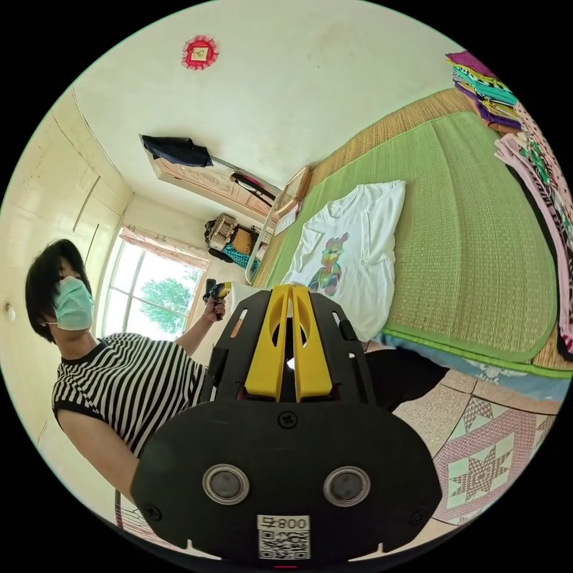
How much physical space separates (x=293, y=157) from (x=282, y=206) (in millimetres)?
381

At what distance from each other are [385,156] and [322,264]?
483 millimetres

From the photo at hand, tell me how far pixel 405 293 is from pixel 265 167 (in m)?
1.401

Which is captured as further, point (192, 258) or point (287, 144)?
point (192, 258)

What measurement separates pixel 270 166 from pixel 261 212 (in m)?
1.021

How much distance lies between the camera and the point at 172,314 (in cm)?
279.3

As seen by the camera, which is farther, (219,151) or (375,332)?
(219,151)

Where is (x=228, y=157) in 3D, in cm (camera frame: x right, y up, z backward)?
(-50.8, 113.7, -110.4)

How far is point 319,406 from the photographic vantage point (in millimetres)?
48

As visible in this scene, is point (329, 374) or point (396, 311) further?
point (396, 311)

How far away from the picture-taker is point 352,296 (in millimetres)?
414

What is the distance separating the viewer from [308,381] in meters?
0.062

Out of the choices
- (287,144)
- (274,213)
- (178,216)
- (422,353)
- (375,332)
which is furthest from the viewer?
(178,216)

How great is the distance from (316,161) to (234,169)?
2.500 ft

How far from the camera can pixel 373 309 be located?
13.64 inches

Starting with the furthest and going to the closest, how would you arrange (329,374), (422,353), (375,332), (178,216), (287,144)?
(178,216)
(287,144)
(375,332)
(422,353)
(329,374)

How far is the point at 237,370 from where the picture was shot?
2.51 inches

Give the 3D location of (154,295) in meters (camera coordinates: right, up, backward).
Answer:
(-2.563, -0.077, -2.622)

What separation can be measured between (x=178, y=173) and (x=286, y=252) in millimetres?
1943

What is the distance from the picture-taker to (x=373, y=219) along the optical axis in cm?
42.3

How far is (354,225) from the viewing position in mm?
495

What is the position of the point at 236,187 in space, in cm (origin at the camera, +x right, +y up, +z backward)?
(-56.6, 114.4, -159.5)

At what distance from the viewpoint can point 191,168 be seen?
4.470ft
